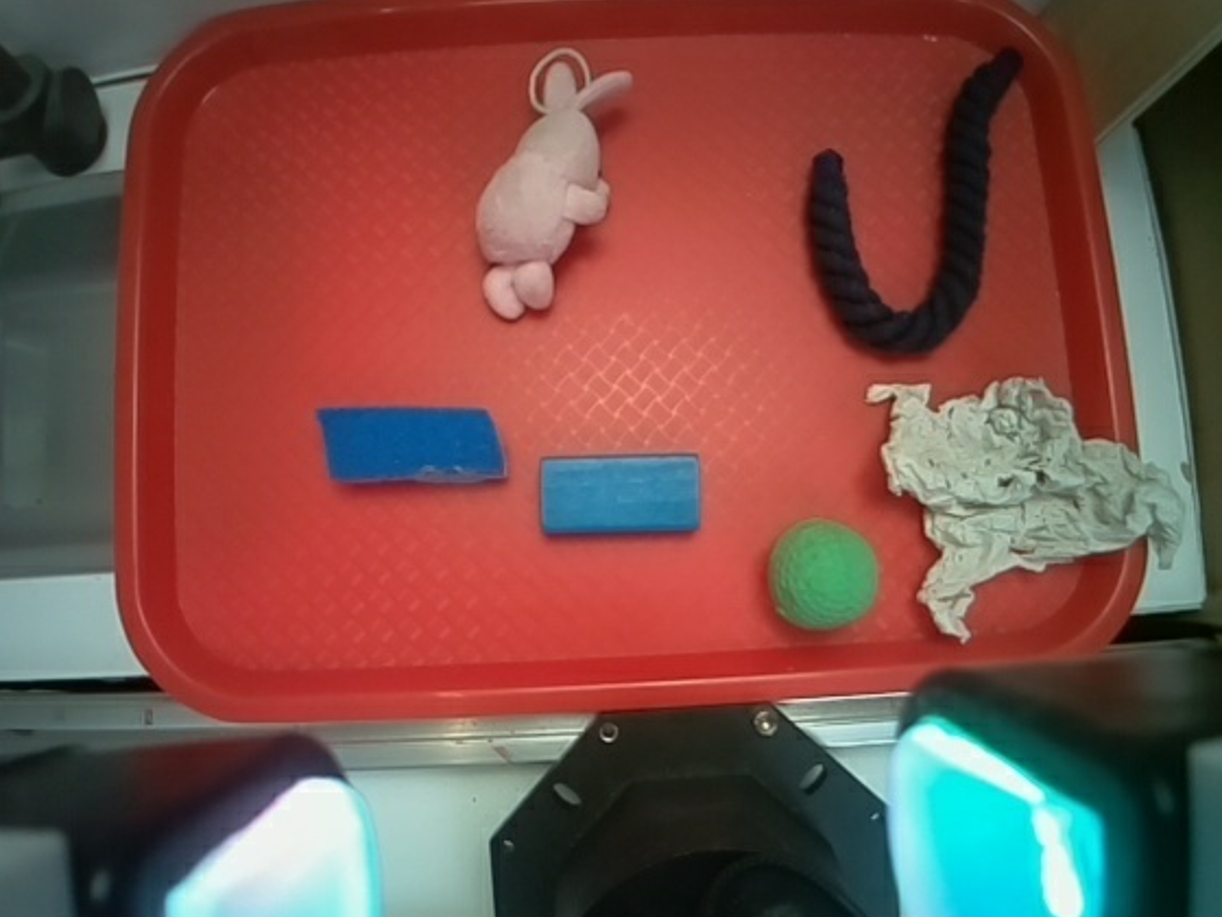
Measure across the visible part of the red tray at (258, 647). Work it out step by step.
Real span ≈ 39.9 cm
Edge pixels: (118, 364), (1119, 330)
Apparent span = √((1119 − 118)² + (364 − 330)²) = 1002 px
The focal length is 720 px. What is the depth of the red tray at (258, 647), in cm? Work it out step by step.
Distance from the camera = focal length × real span / apparent span = 720 × 39.9 / 1002 = 28.7 cm
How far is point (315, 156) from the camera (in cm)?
29.2
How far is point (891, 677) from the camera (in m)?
0.27
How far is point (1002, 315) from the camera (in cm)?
29.5
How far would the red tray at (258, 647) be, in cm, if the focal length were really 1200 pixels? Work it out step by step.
Distance from the camera = focal length × real span / apparent span = 1200 × 39.9 / 1002 = 47.8 cm
